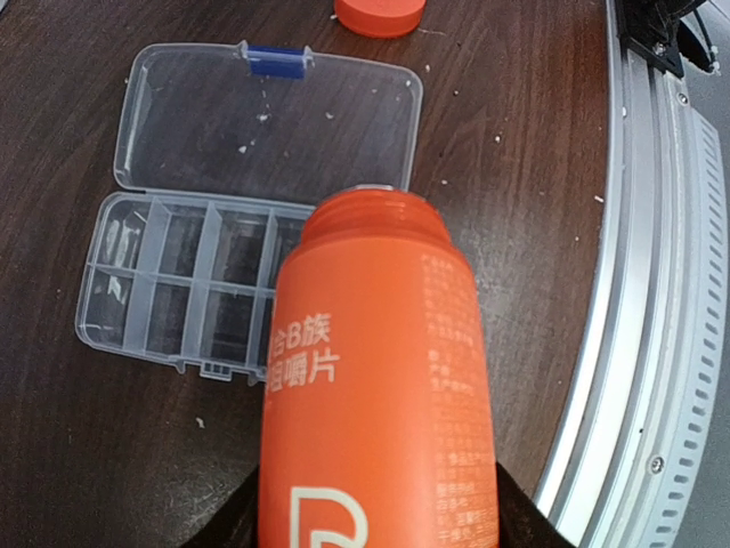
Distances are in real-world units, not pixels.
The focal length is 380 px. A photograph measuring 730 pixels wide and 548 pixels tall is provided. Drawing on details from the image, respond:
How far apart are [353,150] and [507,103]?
94 mm

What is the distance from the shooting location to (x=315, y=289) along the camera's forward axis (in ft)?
0.245

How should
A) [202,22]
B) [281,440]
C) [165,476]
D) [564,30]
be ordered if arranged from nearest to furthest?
[281,440], [165,476], [202,22], [564,30]

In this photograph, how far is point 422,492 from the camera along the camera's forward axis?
55mm

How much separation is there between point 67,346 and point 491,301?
19.6cm

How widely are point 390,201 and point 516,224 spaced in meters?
0.107

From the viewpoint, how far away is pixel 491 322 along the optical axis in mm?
165

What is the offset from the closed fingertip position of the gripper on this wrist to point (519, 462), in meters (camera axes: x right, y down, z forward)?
(0.065, 0.029, 0.063)

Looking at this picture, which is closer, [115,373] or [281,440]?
[281,440]

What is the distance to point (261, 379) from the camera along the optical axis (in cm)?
13.3

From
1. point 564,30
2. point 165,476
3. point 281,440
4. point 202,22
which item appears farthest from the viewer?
point 564,30

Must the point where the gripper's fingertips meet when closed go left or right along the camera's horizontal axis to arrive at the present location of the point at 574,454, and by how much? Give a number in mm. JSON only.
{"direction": "right", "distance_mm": 97}

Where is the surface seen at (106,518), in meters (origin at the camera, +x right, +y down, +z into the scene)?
(-0.123, 0.107, 0.124)

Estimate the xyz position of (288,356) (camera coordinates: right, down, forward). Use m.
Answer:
(-0.017, 0.013, 0.071)

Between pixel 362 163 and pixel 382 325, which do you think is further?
pixel 362 163

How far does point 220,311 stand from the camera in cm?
14.7

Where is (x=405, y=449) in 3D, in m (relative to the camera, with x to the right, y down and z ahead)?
(0.005, 0.026, 0.058)

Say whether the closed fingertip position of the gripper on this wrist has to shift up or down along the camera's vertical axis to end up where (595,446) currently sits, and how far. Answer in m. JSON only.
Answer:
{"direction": "down", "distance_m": 0.029}

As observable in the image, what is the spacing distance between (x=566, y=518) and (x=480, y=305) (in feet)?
0.393

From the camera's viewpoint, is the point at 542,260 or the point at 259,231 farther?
the point at 542,260

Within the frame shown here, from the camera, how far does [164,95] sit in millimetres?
162

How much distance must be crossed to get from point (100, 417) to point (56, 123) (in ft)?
0.526

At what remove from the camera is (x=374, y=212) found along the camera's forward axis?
0.287 feet

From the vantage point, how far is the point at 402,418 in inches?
2.36

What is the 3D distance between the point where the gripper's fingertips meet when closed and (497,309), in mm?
100

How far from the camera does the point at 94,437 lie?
0.428 feet

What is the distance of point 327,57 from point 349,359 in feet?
0.568
